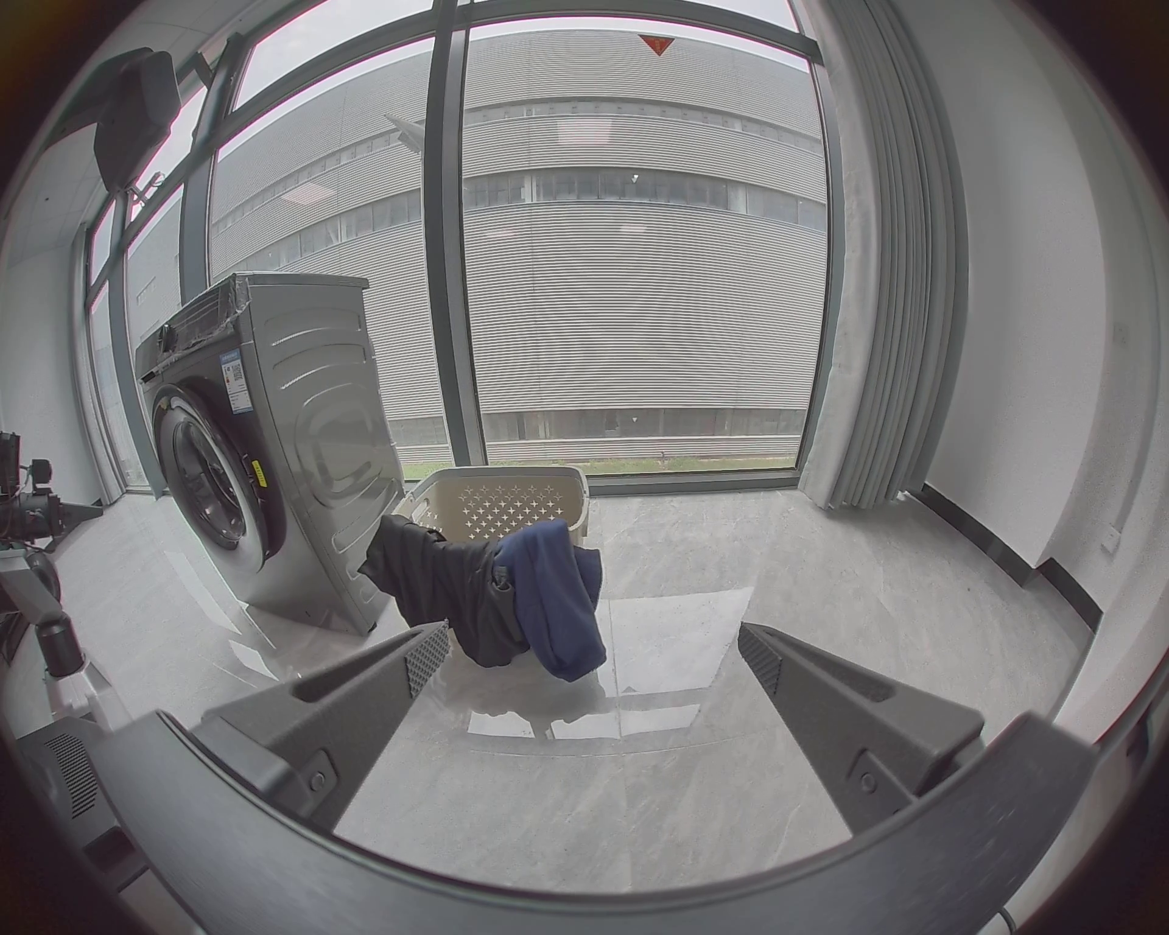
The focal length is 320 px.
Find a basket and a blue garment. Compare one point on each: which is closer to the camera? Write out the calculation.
Basket: at (469, 504), depth: about 75.9 cm
Blue garment: at (554, 576), depth: about 48.6 cm
Compare the depths: 48.6 < 75.9
Closer: blue garment
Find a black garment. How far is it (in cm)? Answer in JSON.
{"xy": [436, 579], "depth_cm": 50.4}
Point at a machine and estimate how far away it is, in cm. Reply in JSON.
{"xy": [302, 394], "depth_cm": 48.5}
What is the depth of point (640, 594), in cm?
80.4
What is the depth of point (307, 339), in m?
0.484
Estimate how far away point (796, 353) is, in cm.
112.5
